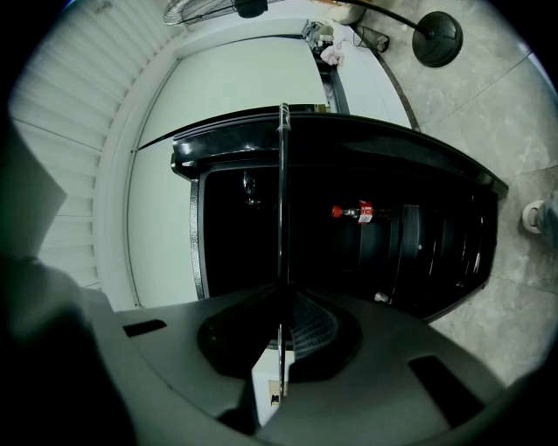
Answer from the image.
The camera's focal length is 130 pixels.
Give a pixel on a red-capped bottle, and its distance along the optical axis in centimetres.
(354, 211), 29.4 cm
